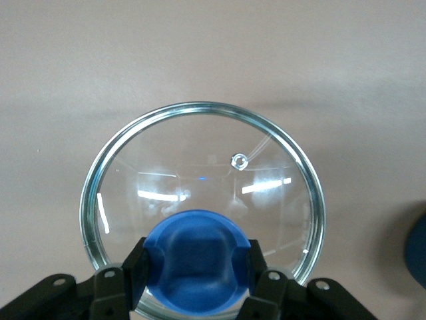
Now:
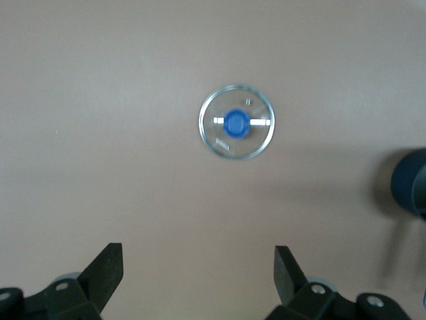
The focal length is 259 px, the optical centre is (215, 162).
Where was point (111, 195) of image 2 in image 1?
out of view
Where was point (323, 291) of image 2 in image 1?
on the gripper
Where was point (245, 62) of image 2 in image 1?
[161, 89]
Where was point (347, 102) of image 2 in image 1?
[333, 139]
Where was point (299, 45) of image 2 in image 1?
[248, 52]
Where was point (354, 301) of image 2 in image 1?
on the gripper
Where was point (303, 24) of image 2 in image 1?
[251, 15]
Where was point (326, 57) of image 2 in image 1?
[295, 69]
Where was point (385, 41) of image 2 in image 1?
[392, 34]
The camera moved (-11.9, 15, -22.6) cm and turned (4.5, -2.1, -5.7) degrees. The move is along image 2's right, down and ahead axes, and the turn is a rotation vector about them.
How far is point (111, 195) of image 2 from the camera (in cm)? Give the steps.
In image 1: out of view, so can't triangulate
Depth by eye ≈ 65.5 cm
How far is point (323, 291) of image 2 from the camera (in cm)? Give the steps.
In image 1: it moves with the camera, so can't triangulate
Depth by eye ≈ 10.3 cm
